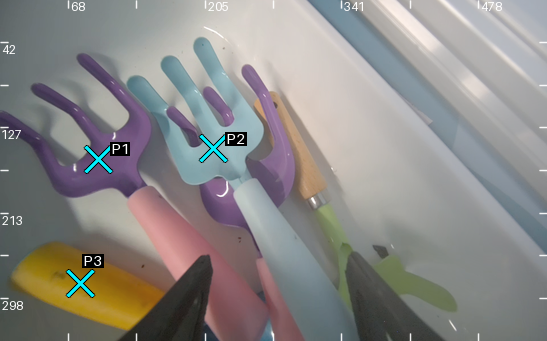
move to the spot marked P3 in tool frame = Left 106 millimeters, then down 14 millimeters, then forward 3 millimeters.
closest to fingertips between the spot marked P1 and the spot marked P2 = The spot marked P2.
